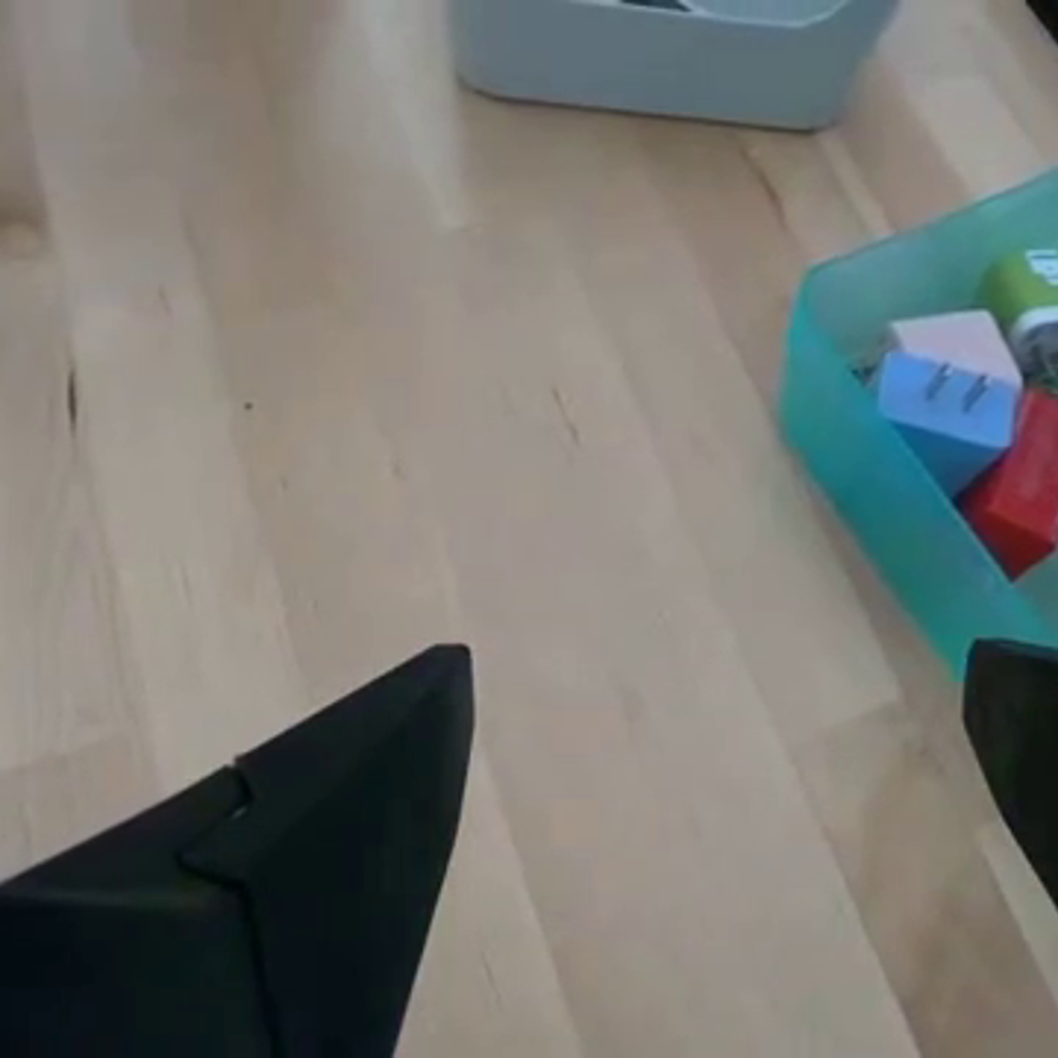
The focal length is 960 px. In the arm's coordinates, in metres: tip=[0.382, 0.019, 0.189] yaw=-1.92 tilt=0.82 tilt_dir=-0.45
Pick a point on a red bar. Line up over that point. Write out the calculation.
Red bar: at (1015, 504)
Where the gripper would land: (608, 872)
Gap right in the image ≈ 0.128 m
Gap up in the image ≈ 0.110 m
Image right, in the arm's axes = (cos(yaw), sin(yaw)) = (cos(-1.92), sin(-1.92)) = (-0.342, -0.940)
Image up, in the arm's axes = (-sin(yaw), cos(yaw)) = (0.940, -0.342)
Move = gap right * image right + gap up * image up = 0.128 * (-0.342, -0.940) + 0.110 * (0.940, -0.342) = (0.060, -0.158) m
Goal = tip + move = (0.382, 0.019) + (0.060, -0.158) = (0.442, -0.139) m
Distance to move = sqrt(0.060^2 + (-0.158)^2) = 0.169 m
Lined up before moving (within 0.02 m)? 0.169 >= 0.02, so no
